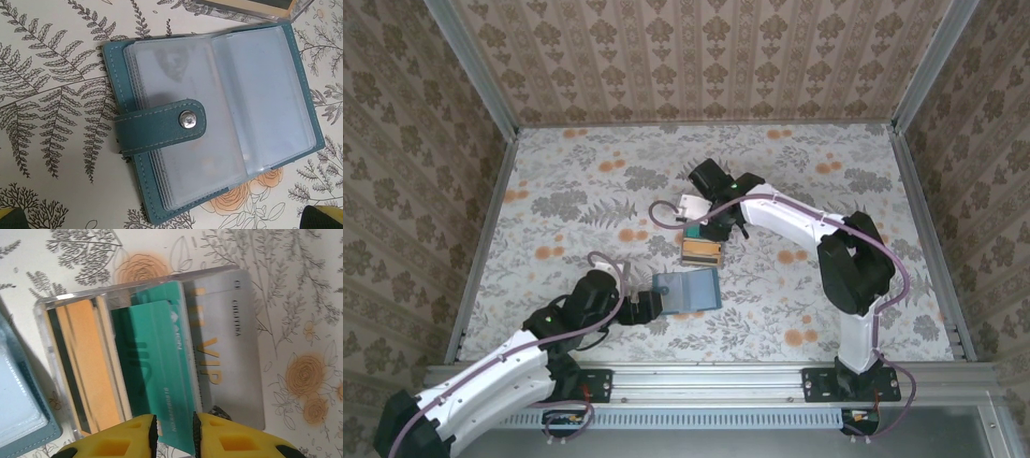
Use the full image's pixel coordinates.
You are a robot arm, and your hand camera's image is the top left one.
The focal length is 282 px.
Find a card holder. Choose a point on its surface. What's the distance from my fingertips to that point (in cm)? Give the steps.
Where the fingertips would meet: at (163, 220), depth ≈ 9.4 cm
Card holder: at (213, 127), depth ≈ 17.3 cm
Forward = object depth − fingertip depth = 17.3 − 9.4 = 7.9 cm
Right of the fingertips ≈ 3.2 cm
Down from the fingertips ≈ -2.8 cm
Distance = √(forward² + right² + down²) = √(7.9² + 3.2² + (-2.8)²) = 9.0 cm
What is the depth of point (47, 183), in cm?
13.4
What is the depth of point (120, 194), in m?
0.150
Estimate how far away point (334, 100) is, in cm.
25.9
